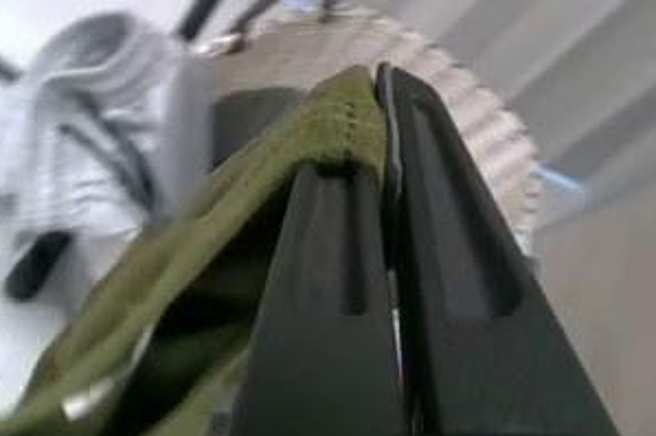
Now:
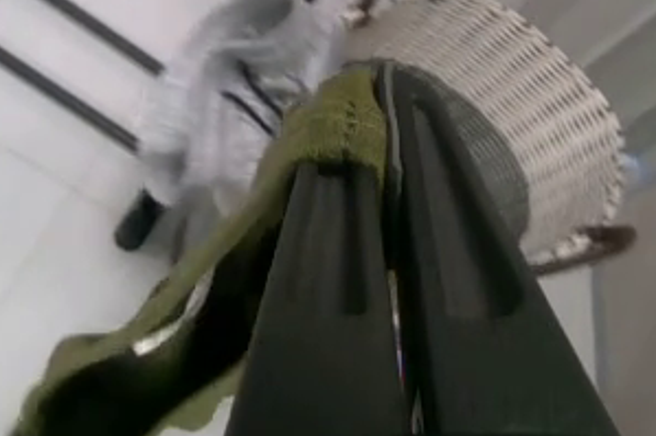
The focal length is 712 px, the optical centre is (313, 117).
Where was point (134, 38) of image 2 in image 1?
hidden
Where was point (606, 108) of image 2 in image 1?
[521, 132]
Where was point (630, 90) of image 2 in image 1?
[567, 114]
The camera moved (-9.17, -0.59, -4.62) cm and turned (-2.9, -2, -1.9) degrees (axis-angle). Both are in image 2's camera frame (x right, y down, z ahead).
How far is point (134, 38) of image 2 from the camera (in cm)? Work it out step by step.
Match in image 1: hidden, so can't triangulate
Depth by eye ≈ 113.4 cm
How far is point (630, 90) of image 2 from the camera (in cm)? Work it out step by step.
Match in image 1: (567, 114)
Lens distortion: small
Without the rotation = (567, 114) rotated by (2.9, 2, 1.9) degrees = (596, 87)
Disparity in x = 596 − 630 = -34 px
Pixels from centre = 596 − 313 = 283 px
Depth = (focal length × move right − pixels from centre × move ahead) / disparity = (712 × (-9.17) − 283 × (-4.62)) / (-34) = (-6529.04 − (-1307.46)) / (-34) = -5221.58 / (-34) = 153.6 cm
